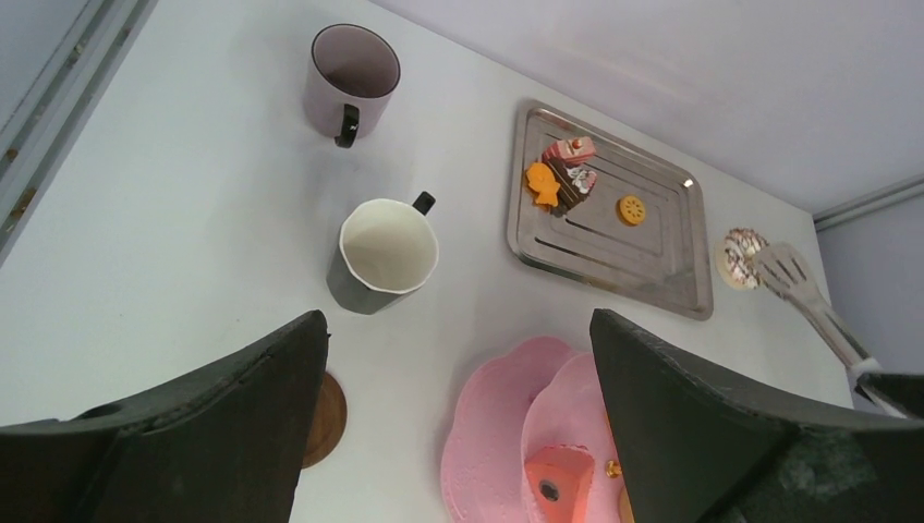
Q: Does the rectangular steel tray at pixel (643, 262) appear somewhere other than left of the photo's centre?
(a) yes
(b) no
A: a
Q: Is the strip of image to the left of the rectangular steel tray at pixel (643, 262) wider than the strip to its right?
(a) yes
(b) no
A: a
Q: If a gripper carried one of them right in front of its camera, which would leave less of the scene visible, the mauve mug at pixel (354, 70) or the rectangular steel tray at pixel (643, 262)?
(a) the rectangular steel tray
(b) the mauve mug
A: a
